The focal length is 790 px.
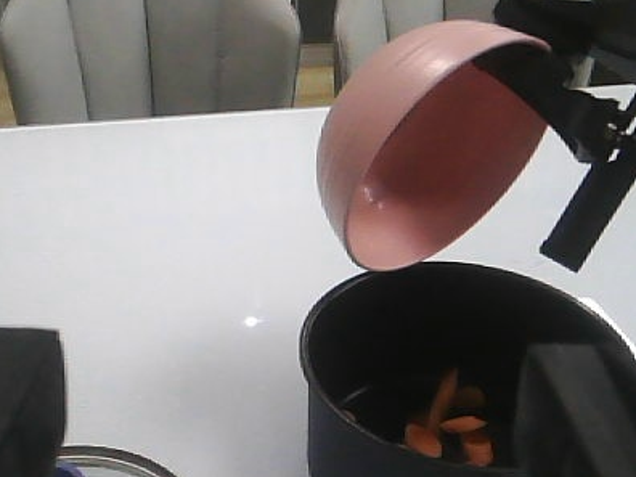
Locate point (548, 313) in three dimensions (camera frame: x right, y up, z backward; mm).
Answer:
(130, -42, -451)

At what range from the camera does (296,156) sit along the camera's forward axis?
0.830 meters

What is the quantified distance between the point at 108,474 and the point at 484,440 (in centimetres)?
21.7

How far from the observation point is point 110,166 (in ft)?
2.624

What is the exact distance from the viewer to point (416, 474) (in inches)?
13.89

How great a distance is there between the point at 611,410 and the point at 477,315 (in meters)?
0.391

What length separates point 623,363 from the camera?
9.8 centimetres

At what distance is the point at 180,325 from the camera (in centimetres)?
57.2

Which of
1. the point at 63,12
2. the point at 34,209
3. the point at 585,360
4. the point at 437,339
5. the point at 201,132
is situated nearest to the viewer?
the point at 585,360

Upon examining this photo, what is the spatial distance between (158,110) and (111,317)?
0.872 meters

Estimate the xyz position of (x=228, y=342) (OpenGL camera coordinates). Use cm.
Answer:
(-6.3, -7.3, -55.4)

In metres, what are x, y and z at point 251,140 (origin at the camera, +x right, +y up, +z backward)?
(-0.074, 0.109, -0.865)

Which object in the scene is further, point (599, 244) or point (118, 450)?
point (599, 244)

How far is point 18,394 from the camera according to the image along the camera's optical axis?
0.086 m

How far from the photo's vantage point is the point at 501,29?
1.121 feet

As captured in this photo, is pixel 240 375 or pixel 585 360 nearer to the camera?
pixel 585 360

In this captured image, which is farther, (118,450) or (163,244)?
(163,244)

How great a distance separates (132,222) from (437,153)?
1.210 ft

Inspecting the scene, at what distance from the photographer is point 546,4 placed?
34.4 centimetres

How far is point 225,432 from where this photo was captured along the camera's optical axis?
1.571 feet

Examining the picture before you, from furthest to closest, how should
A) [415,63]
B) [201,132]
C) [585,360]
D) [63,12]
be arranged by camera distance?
[63,12] → [201,132] → [415,63] → [585,360]

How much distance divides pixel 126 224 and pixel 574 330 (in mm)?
409

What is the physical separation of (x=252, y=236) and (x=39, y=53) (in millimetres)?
722
